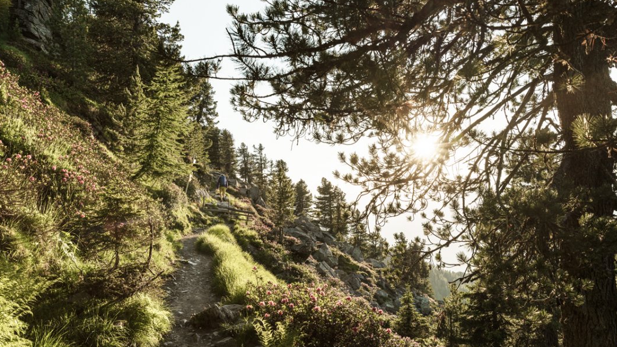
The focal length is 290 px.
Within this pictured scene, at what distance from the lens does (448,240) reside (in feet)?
15.5

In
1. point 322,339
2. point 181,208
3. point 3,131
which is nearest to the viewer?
point 322,339

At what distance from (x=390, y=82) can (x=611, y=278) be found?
4.27 metres

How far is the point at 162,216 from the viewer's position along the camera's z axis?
40.9 feet

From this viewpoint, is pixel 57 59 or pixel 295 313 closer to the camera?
pixel 295 313

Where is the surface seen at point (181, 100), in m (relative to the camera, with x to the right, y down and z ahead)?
(-5.43, -3.09, 12.07)

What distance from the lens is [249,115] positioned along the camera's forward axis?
4488mm

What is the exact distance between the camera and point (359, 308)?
5606 mm

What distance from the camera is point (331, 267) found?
2922 centimetres

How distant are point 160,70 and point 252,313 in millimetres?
11609

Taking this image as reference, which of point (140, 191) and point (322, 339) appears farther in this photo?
point (140, 191)

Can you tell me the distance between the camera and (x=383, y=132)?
5.26 meters

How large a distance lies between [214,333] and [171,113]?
29.8 ft

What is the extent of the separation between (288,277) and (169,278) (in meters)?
8.45

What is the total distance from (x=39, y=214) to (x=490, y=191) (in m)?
7.88

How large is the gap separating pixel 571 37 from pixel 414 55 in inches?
75.8

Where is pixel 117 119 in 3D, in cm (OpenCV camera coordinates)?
(-1144, -324, 1687)

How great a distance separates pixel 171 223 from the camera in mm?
13917

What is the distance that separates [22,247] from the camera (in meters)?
4.57

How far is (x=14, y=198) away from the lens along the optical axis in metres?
4.98

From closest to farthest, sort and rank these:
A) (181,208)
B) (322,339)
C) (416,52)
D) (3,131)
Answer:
1. (416,52)
2. (322,339)
3. (3,131)
4. (181,208)

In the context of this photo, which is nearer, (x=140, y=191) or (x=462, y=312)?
(x=140, y=191)

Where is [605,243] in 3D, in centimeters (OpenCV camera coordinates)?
(324, 76, 327)
